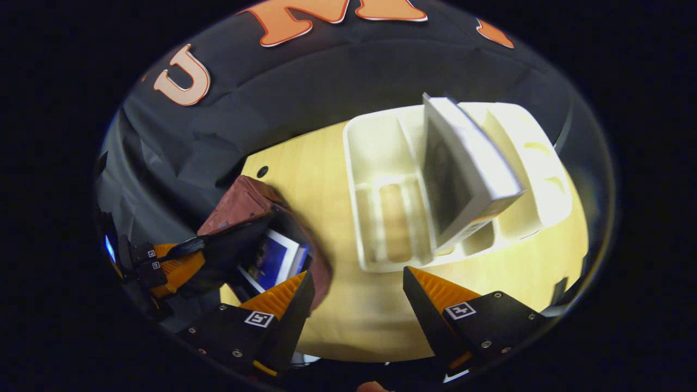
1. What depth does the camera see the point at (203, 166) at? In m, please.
0.444 m.
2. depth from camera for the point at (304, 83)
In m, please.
0.328 m.
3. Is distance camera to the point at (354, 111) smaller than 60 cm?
Yes.
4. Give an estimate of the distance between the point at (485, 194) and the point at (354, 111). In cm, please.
48.8 cm.
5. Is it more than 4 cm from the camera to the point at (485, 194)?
Yes.
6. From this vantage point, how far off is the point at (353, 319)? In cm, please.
28.1 cm.
